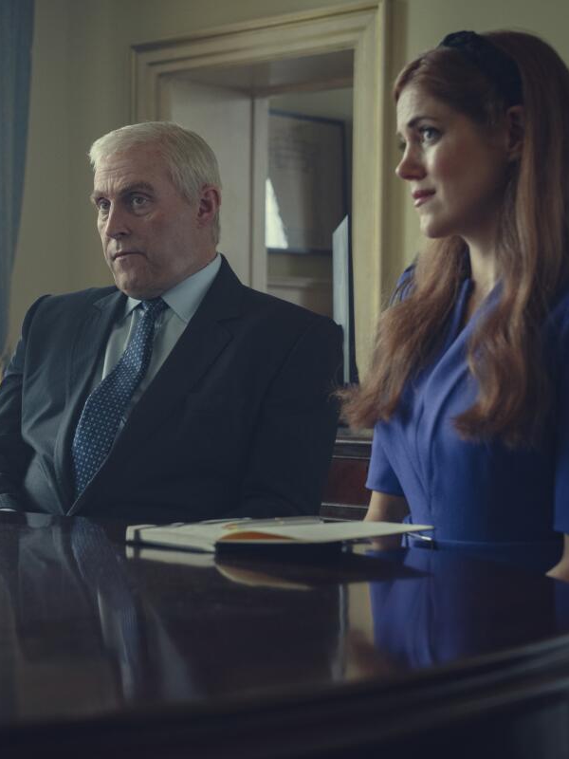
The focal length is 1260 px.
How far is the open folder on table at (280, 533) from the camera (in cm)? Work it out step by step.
Edges: (126, 540), (433, 527)
Real size ≈ 33.6 cm
Size in pixels = √((433 - 126)² + (540 - 527)²) = 307 px
Depth = focal length · real size / size in pixels = 1260 · 33.6 / 307 = 137.9 cm
